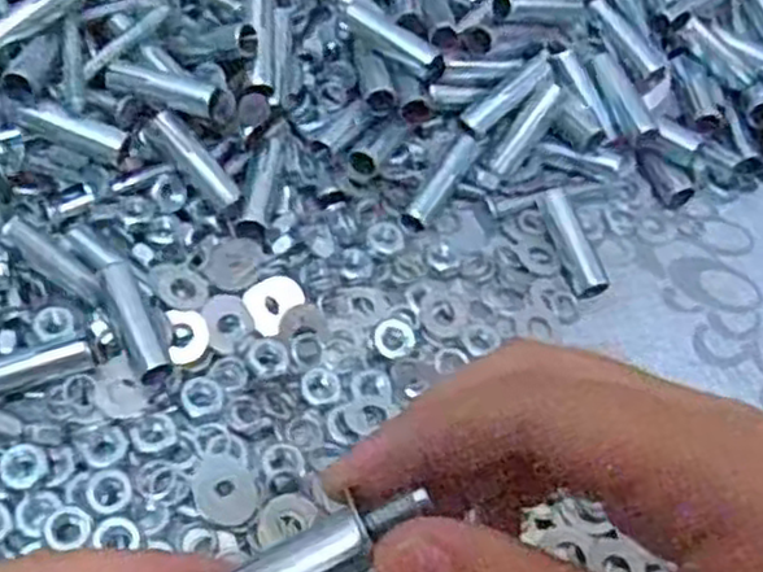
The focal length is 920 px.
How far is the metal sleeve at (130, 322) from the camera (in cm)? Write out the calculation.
Edges: (109, 264), (161, 379)
Physical size ~ 3.8 cm
Size in pixels = sqrt((161 - 109)**2 + (379 - 264)**2) = 126 px
Depth = focal length * physical size / size in pixels = 920 * 3.8 / 126 = 27.7 cm
